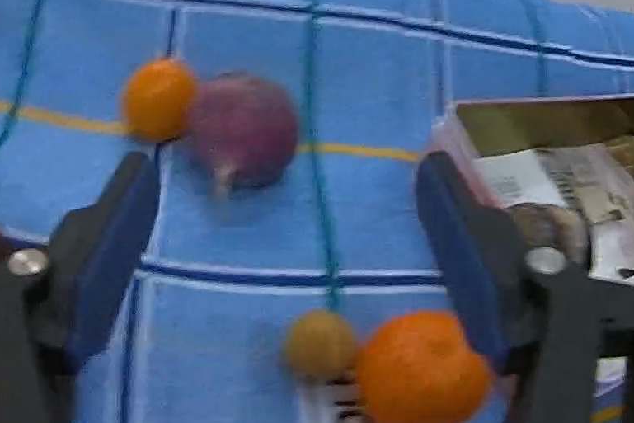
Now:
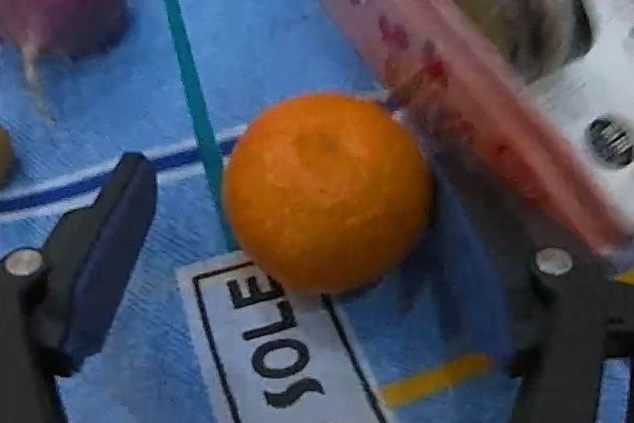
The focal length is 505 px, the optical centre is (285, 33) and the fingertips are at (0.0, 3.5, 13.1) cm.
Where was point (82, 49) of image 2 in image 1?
[254, 183]
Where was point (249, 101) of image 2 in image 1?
[359, 257]
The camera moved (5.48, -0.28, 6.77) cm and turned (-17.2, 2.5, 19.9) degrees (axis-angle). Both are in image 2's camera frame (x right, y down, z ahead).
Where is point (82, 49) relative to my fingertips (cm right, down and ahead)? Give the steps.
In image 1: (254, 183)
Lens distortion: too large to triangulate
Depth ≈ 15.5 cm
Right of the camera ≈ -6.6 cm
Down from the camera ≈ 0.5 cm
Offset = (right, down, depth) − fingertips = (-6.6, 0.5, 15.5) − (0.0, 3.5, 13.1) = (-6.6, -3.0, 2.4) cm
Between the fingers? no
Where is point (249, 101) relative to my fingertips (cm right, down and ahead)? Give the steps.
In image 1: (359, 257)
Lens distortion: too large to triangulate
Depth ≈ 15.2 cm
Right of the camera = (x − centre x) × depth / focal length = (249 − 285) × 15.2 / 505 = -1.1 cm
Down from the camera = (y − centre y) × depth / focal length = (101 − 33) × 15.2 / 505 = 2.0 cm
Offset = (right, down, depth) − fingertips = (-1.1, 2.0, 15.2) − (0.0, 3.5, 13.1) = (-1.1, -1.5, 2.1) cm
Between the fingers? no
